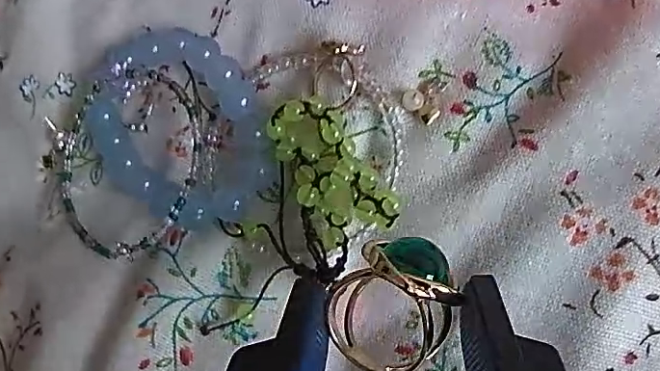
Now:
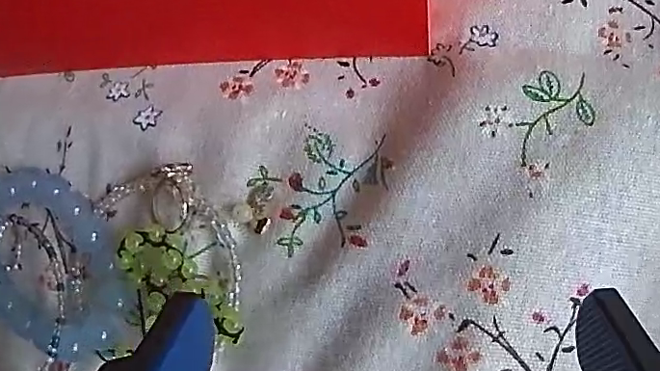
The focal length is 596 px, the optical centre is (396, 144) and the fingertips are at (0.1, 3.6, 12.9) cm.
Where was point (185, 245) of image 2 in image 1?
[345, 123]
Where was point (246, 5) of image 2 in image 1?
out of view
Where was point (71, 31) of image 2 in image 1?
out of view
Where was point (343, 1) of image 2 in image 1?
out of view
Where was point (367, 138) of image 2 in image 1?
[545, 51]
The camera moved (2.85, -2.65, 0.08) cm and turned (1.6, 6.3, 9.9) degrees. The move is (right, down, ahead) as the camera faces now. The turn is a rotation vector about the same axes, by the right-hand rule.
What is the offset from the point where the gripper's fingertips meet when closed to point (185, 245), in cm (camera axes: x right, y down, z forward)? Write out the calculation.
Same point in image 1: (345, 123)
Lens distortion: too large to triangulate
Depth by eye ≈ 16.7 cm
Right of the camera ≈ -6.3 cm
Down from the camera ≈ 3.0 cm
Offset = (right, down, depth) - fingertips = (-6.3, 3.0, 16.7) - (0.1, 3.6, 12.9) = (-6.4, -0.6, 3.8) cm
Is that point where the fingertips would close? no
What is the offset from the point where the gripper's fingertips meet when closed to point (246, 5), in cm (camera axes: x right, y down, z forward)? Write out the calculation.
Same point in image 1: out of view, so can't triangulate
Depth by eye ≈ 15.4 cm
Right of the camera ≈ -4.1 cm
Down from the camera ≈ -3.8 cm
Offset = (right, down, depth) - fingertips = (-4.1, -3.8, 15.4) - (0.1, 3.6, 12.9) = (-4.2, -7.4, 2.5) cm
Is that point where the fingertips would close? no
